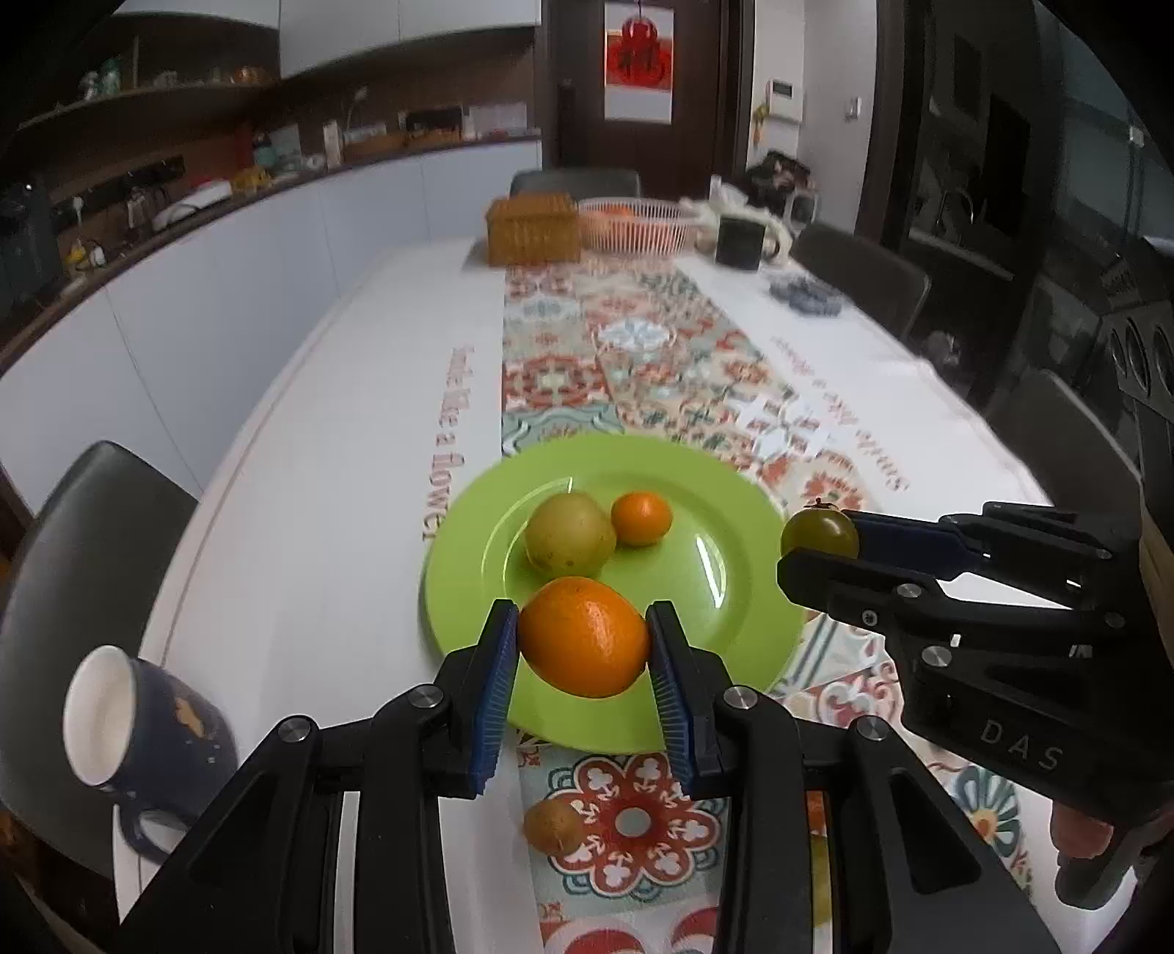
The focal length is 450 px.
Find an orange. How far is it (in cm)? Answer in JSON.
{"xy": [585, 641], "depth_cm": 10.3}
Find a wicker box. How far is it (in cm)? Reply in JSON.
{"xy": [532, 230], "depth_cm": 65.1}
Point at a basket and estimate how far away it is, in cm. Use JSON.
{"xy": [621, 227], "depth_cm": 70.6}
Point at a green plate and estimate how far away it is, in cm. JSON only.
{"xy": [715, 561], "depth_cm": 26.8}
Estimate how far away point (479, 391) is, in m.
0.41
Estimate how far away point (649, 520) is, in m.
0.26
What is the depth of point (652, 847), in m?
0.16
